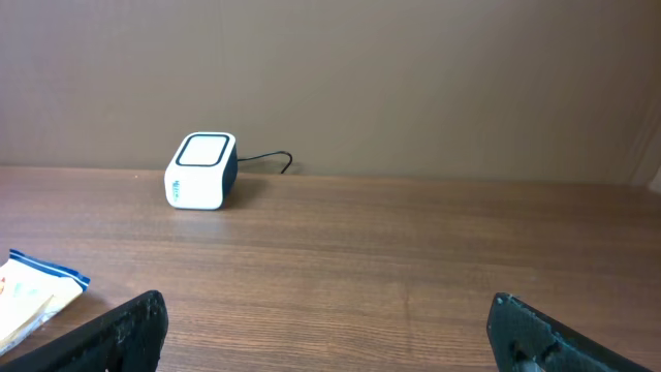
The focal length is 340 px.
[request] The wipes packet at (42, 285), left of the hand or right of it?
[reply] left
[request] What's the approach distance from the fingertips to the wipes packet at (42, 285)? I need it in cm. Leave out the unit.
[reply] 17.2
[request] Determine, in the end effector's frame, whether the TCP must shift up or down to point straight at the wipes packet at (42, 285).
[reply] down
